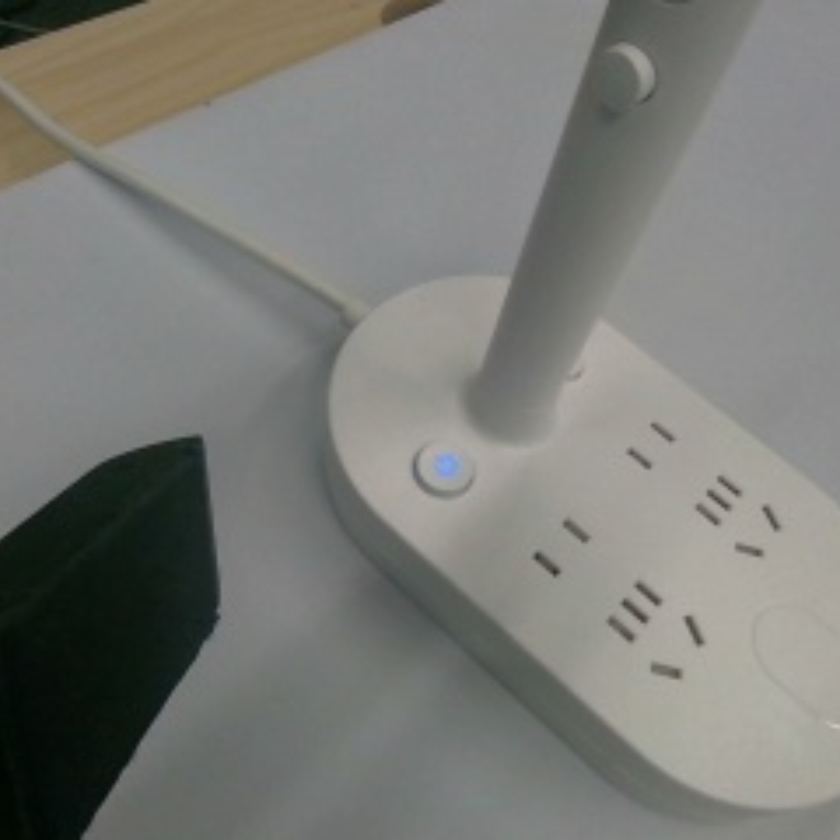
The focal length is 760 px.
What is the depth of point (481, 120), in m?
0.33
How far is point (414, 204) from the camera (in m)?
0.29
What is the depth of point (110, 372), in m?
0.23
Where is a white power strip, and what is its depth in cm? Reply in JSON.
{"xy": [631, 561], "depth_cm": 19.8}
